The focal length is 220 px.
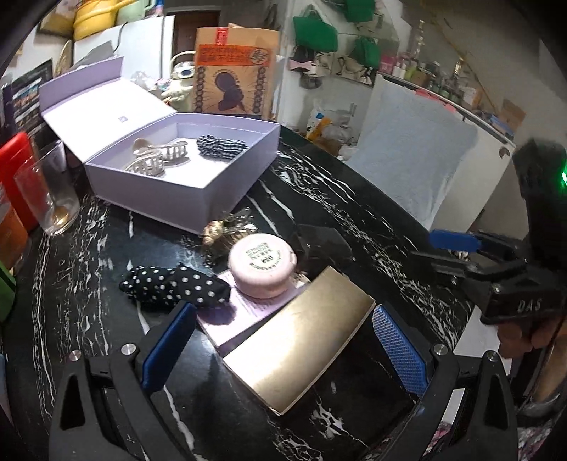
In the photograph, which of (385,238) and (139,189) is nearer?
(139,189)

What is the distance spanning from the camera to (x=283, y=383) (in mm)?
98

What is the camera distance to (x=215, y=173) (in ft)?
0.95

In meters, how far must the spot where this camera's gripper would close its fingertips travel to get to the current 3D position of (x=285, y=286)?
0.03

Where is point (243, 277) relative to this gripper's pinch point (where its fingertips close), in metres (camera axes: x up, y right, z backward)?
(0.009, -0.026, -0.014)

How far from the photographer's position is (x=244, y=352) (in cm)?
10.8

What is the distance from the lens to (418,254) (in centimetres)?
11.7

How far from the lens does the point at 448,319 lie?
0.17 m

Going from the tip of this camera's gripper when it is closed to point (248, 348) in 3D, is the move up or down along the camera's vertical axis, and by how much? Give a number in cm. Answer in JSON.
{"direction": "down", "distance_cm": 2.5}

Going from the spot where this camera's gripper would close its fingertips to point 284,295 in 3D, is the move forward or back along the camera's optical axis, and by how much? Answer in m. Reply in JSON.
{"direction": "forward", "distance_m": 0.029}

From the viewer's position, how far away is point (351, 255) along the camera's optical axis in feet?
0.57

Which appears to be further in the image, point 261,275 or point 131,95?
point 131,95

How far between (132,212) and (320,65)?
2206 millimetres

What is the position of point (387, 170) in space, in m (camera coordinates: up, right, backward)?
(0.267, 0.404, -0.740)

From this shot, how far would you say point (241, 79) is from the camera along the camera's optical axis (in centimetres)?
31.7

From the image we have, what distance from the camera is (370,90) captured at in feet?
5.39

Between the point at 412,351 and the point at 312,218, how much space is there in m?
0.20

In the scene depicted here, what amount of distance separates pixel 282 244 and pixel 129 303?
14.2cm

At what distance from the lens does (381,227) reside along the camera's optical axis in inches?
10.26

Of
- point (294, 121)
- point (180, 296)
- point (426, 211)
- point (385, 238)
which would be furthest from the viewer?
point (294, 121)

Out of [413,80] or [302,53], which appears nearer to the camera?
[413,80]

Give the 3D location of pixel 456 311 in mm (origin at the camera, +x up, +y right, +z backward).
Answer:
(-82, 198, -179)

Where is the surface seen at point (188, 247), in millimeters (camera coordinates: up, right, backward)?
(-7, -92, -199)

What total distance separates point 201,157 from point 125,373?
1.097 feet

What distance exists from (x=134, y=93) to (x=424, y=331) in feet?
1.98

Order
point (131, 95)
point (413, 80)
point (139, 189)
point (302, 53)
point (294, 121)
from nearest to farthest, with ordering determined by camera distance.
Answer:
point (139, 189)
point (131, 95)
point (413, 80)
point (302, 53)
point (294, 121)

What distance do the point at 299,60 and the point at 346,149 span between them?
95.9 centimetres
